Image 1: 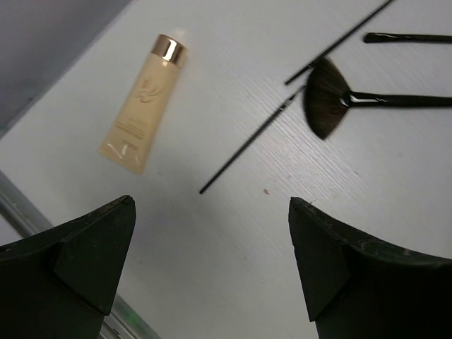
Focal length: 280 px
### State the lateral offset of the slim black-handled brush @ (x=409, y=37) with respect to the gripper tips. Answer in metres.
right: 0.209

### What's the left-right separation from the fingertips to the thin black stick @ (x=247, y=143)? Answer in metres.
right: 0.034

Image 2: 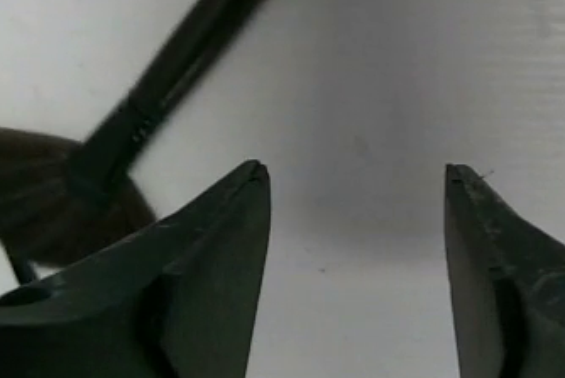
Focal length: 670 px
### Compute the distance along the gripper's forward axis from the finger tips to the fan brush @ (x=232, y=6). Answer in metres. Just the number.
0.052

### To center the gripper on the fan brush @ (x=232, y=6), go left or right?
left

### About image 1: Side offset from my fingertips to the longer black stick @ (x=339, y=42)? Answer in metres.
right: 0.134

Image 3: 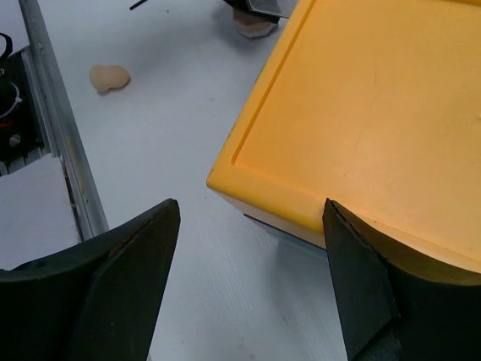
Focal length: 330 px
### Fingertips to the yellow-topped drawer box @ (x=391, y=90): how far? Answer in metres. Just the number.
0.094

